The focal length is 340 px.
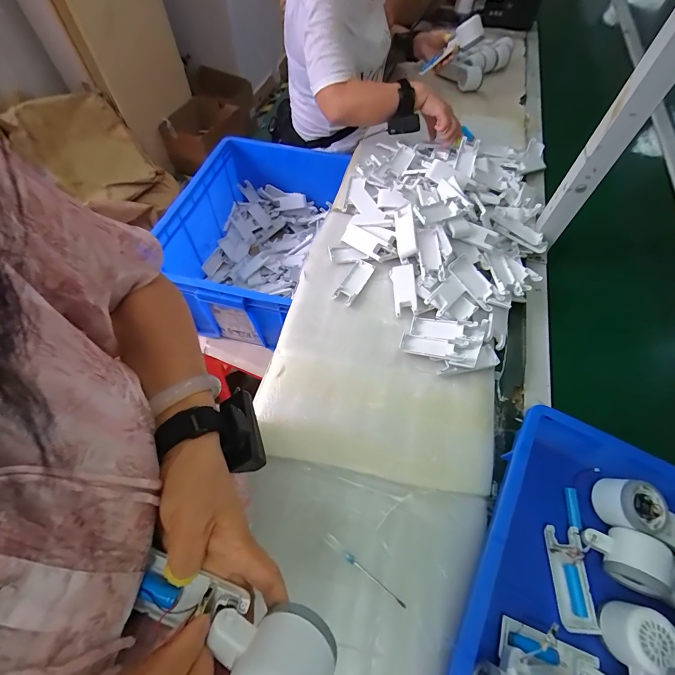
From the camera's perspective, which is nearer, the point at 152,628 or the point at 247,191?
the point at 152,628

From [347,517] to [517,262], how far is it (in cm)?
51.6

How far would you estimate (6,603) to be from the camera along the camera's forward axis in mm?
165

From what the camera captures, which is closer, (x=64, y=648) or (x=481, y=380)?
(x=64, y=648)

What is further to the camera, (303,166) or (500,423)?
(303,166)

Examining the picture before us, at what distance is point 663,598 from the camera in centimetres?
38.4

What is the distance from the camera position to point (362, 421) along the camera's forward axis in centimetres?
49.6

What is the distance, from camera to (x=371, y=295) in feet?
2.03

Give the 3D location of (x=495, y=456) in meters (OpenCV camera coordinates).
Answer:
(0.227, 0.170, 0.485)

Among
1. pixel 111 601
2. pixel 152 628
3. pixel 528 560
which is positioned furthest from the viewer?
pixel 528 560

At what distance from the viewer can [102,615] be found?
0.20 metres

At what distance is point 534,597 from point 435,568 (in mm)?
117

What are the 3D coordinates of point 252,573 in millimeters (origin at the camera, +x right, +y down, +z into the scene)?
(-61, 170, 243)

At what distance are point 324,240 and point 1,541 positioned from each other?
0.60m

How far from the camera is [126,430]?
222 millimetres

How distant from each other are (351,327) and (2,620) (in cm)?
48.2

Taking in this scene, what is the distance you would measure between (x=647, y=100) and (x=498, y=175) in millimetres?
298

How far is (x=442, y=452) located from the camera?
47.7 centimetres

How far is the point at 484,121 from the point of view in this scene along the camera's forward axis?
37.67 inches

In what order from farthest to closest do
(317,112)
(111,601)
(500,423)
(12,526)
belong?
(317,112) → (500,423) → (111,601) → (12,526)

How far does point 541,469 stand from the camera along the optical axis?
48.3 centimetres

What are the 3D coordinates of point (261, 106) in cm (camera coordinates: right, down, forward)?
(-50.3, -153.3, 224.3)

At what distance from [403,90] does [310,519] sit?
841 millimetres
